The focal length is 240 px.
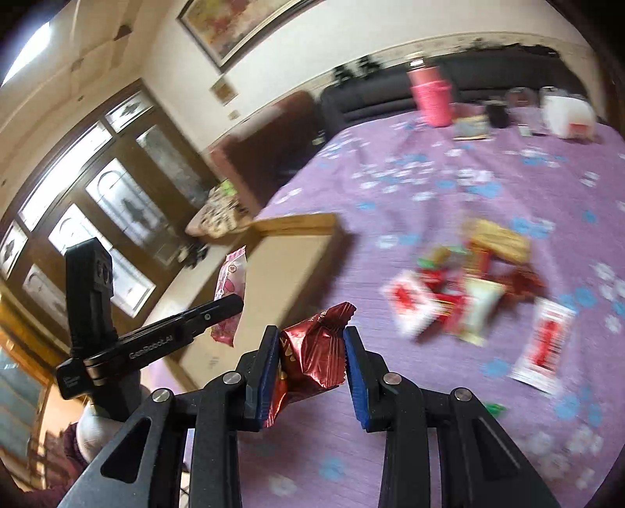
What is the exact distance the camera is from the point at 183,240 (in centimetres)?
297.8

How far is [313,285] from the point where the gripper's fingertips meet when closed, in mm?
156

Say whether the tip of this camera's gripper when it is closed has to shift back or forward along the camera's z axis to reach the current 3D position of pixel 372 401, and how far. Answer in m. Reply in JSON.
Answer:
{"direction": "back", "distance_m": 0.060}

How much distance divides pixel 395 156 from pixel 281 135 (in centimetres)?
128.8

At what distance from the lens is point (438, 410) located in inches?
2.37

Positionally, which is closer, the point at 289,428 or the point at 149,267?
the point at 289,428

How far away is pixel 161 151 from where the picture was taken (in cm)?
254.1

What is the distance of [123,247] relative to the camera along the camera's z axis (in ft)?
7.80

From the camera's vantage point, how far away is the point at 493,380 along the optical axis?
13.5cm

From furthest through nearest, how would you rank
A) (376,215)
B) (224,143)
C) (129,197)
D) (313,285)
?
(129,197)
(224,143)
(376,215)
(313,285)

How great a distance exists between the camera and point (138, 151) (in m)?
2.30

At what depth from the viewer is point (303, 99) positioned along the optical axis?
5.042 feet

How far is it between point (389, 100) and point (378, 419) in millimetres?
1599

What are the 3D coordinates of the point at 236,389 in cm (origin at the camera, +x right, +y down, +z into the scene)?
(-2.5, 4.1, 7.2)

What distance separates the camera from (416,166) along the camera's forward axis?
366 millimetres

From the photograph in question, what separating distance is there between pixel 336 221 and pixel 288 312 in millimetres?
141

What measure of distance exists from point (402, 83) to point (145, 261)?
328.6 cm

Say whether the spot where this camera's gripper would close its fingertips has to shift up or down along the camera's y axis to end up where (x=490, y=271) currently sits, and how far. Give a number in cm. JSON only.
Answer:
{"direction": "up", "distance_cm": 3.4}

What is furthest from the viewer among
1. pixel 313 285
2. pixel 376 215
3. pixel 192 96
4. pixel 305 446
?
pixel 192 96

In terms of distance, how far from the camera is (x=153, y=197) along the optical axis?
8.494 feet

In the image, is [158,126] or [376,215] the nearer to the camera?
[376,215]

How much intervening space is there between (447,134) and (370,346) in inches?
18.22

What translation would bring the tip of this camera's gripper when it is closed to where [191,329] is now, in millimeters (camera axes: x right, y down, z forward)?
(-86, 7, 25)

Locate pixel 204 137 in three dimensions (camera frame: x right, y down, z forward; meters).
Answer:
(-1.422, -1.787, 2.684)

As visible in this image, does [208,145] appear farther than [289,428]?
Yes

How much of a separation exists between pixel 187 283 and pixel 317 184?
2.56 m

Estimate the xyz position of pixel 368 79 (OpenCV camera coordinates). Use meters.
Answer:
(0.376, -1.197, 1.132)
